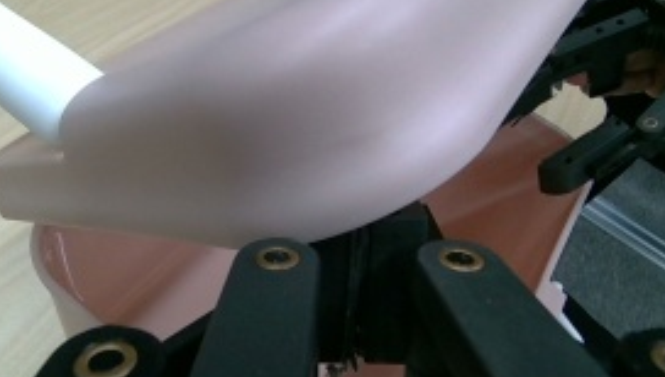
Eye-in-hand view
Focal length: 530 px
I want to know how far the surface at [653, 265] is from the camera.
54.5 inches
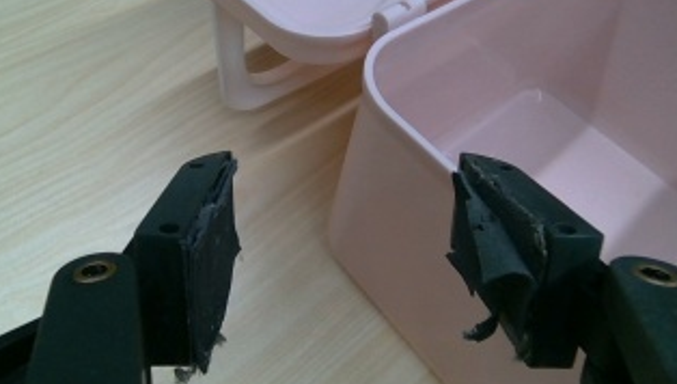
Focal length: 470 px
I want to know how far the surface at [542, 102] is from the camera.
13.0 inches
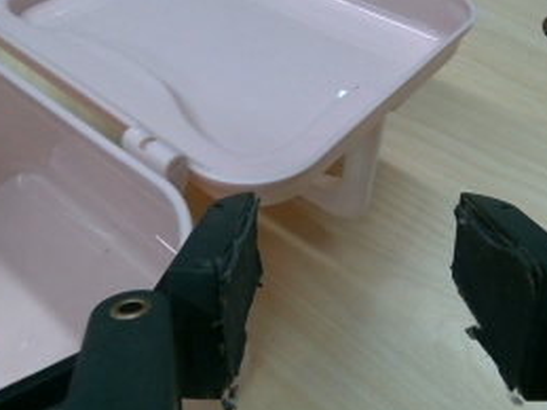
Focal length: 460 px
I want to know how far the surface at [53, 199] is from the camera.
11.5 inches
